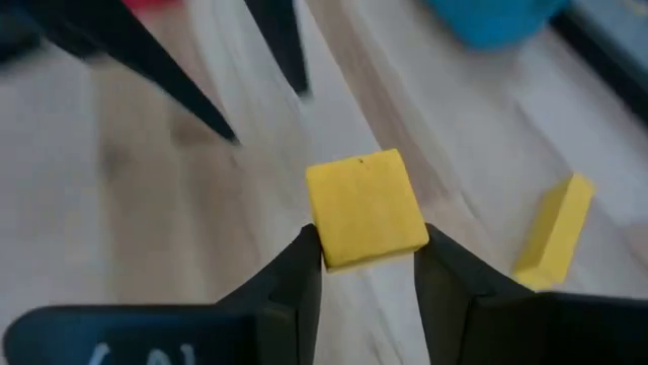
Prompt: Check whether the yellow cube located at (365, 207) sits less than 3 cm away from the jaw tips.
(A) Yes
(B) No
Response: A

